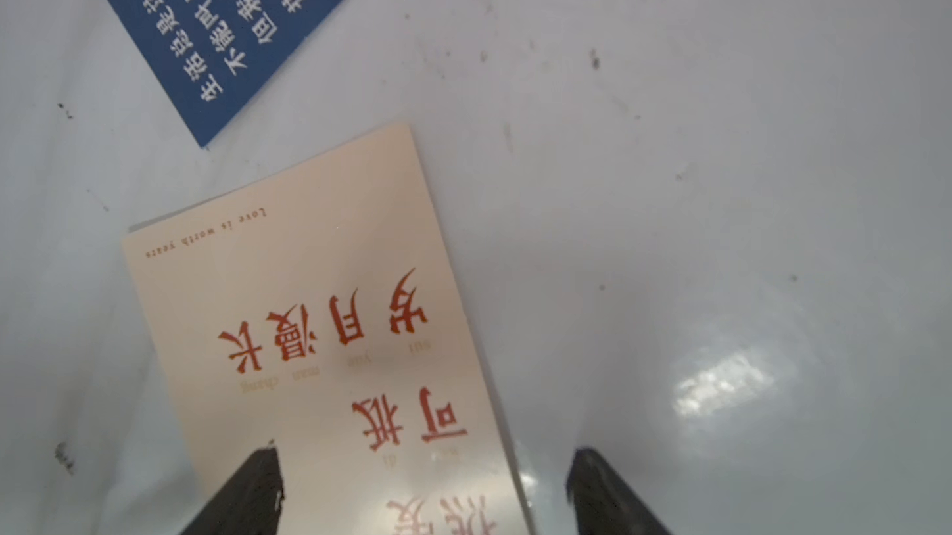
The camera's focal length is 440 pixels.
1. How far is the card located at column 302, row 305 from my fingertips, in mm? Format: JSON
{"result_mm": 51}
